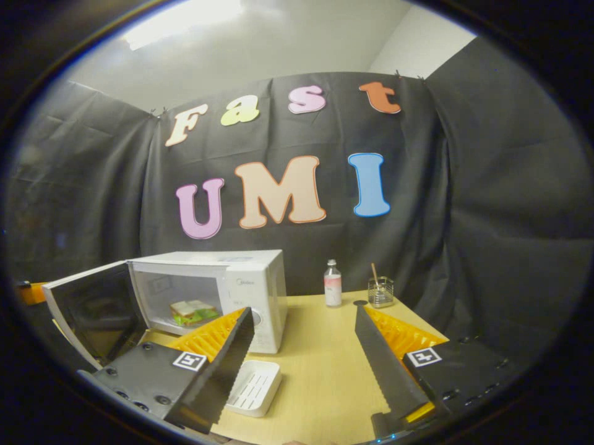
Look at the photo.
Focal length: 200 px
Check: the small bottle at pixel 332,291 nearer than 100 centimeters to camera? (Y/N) Y
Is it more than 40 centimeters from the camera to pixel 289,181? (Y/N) Y
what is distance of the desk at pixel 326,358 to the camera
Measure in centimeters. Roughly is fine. 33 centimeters
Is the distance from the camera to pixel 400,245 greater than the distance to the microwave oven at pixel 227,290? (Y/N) Y
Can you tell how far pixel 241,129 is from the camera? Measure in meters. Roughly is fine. 0.87 meters
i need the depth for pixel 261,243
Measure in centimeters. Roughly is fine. 81 centimeters
